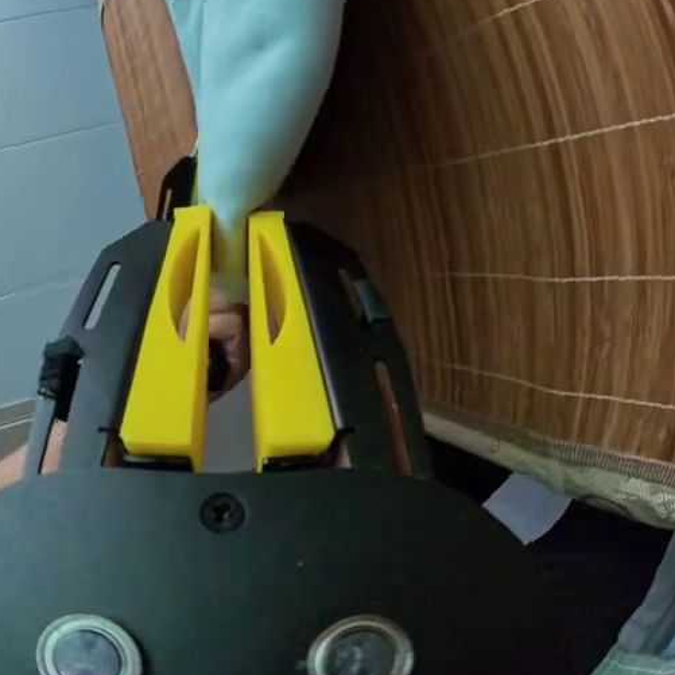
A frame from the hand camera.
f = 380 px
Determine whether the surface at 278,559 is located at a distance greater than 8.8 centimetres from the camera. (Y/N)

N

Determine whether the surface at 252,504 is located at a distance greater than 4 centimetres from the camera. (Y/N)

Y

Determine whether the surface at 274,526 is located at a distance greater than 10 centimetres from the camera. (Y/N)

N

